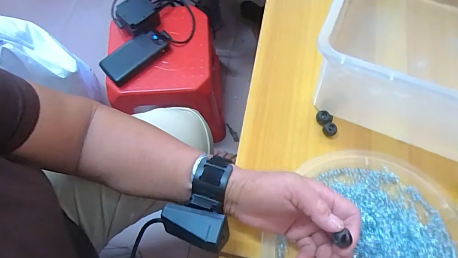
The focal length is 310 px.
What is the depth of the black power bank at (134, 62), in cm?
69.4
